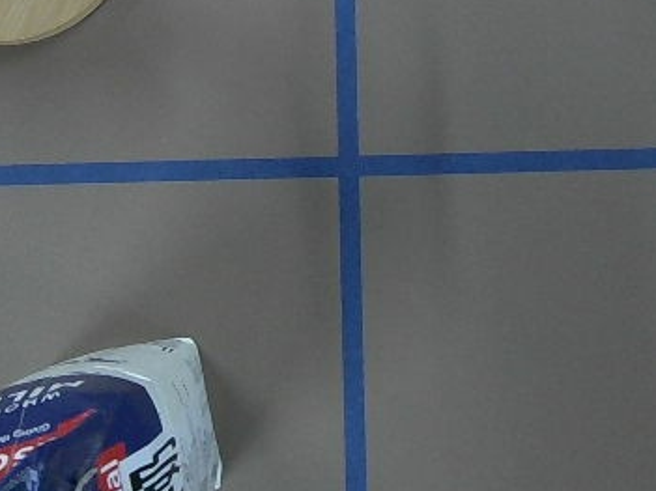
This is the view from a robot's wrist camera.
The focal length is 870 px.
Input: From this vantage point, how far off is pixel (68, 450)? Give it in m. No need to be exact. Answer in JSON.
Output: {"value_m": 0.23}
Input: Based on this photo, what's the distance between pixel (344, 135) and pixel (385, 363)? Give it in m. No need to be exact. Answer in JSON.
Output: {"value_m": 0.11}
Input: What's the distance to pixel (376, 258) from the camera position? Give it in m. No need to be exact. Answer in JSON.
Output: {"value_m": 0.42}
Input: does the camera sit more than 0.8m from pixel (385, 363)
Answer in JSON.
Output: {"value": false}
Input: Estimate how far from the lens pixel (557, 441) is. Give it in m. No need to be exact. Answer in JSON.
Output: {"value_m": 0.42}
